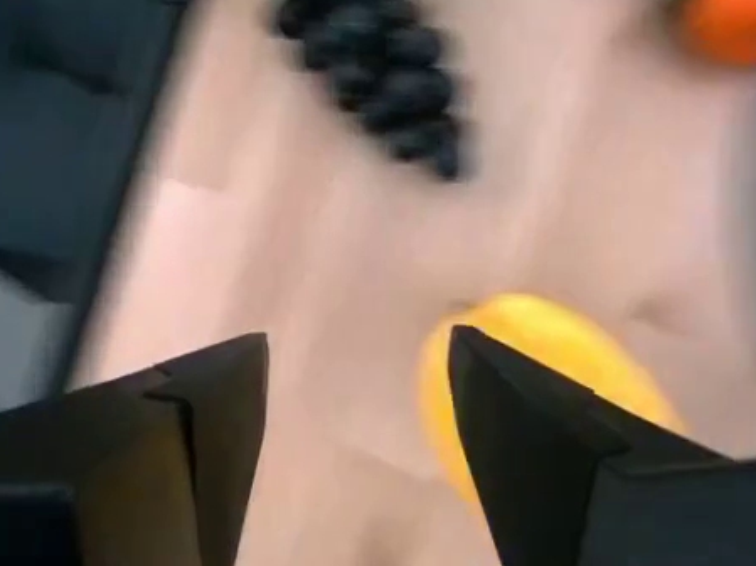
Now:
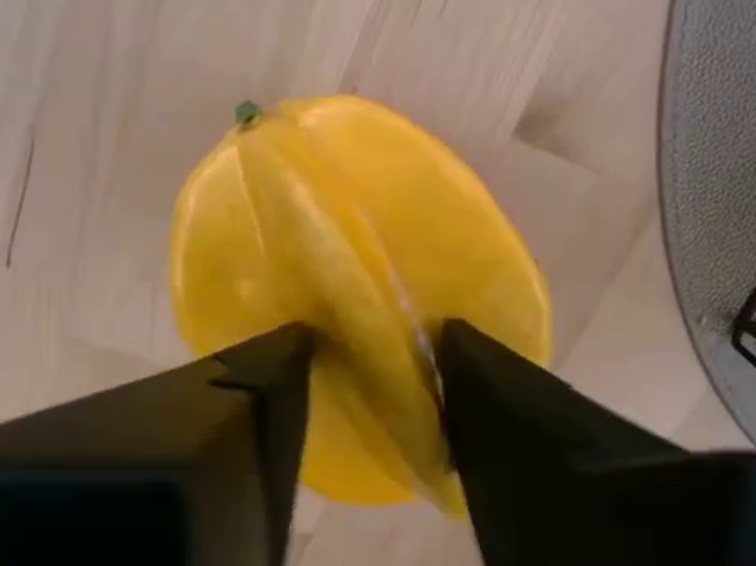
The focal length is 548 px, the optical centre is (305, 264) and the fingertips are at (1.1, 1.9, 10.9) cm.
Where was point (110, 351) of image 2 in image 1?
[377, 459]
